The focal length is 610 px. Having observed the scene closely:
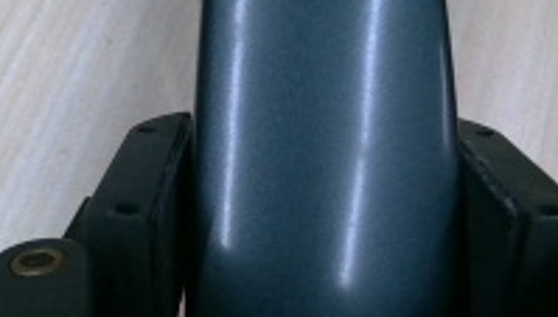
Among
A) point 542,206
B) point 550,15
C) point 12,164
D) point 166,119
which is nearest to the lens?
point 542,206

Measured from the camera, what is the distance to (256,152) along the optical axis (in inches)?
3.54

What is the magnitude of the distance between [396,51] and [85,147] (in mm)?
94

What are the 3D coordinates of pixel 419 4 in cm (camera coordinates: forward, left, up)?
(9.7, -2.2, 2.4)

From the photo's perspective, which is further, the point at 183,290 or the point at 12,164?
the point at 12,164

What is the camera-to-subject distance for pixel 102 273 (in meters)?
0.076

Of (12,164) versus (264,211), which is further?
(12,164)

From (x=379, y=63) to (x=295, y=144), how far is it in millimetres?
18

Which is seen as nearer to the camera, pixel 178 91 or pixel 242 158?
pixel 242 158

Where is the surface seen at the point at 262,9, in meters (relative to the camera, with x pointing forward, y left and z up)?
(0.095, 0.003, 0.023)

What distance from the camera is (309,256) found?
8.6 centimetres

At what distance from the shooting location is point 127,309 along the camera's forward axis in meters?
0.077

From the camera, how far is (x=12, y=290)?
6.7cm

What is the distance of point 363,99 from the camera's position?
0.092 metres

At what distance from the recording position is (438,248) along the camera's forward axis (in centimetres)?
9.0

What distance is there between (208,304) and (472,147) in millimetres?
47

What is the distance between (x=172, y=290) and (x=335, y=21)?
0.047 meters

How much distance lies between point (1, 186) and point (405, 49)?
0.361ft

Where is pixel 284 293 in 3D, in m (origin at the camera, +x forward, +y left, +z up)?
(0.085, -0.001, -0.019)

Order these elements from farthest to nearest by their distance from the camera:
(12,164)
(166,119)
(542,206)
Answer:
(12,164) → (166,119) → (542,206)

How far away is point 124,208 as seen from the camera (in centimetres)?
7.8

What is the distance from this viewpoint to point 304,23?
94 millimetres
